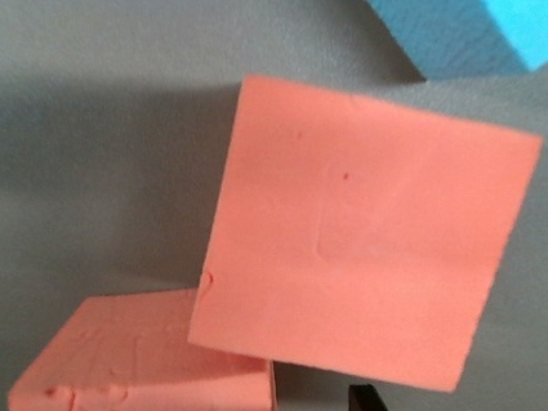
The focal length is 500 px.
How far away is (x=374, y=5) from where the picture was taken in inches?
5.68

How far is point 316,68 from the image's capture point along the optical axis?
0.154 meters

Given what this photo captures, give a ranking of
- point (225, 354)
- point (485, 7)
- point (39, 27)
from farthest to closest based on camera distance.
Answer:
point (39, 27) → point (225, 354) → point (485, 7)

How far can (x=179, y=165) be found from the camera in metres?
0.157

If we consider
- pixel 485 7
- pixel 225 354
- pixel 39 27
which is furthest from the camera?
pixel 39 27

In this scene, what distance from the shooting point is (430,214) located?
0.336 ft

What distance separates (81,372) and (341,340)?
0.204ft

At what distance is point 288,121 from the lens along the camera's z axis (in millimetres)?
98

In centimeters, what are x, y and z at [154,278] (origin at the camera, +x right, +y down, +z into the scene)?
(-4.0, 2.5, 16.5)

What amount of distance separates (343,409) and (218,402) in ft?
0.266

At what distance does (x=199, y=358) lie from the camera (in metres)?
0.120

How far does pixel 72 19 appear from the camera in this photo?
147 mm

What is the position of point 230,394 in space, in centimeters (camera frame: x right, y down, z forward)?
(-1.0, 4.3, 11.2)

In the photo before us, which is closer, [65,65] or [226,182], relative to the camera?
[226,182]

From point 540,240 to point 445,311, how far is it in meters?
0.083

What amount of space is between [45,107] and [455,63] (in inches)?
4.69

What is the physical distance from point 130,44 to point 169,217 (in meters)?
0.055

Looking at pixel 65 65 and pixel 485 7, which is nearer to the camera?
pixel 485 7

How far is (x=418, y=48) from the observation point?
0.139m

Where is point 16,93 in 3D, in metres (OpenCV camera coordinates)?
(-0.081, -0.035, 0.150)

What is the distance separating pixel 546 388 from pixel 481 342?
0.100ft

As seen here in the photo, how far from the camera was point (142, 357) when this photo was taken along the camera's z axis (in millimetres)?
123
